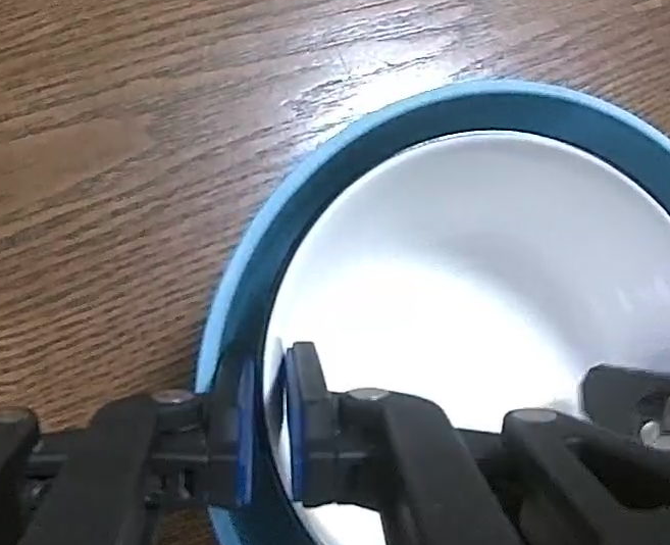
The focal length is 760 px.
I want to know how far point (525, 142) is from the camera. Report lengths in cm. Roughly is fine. around 17cm
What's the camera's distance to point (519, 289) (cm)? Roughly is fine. around 20cm
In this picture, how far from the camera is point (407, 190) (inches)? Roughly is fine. around 7in
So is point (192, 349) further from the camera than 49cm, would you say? no
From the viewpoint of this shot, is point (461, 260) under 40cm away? yes
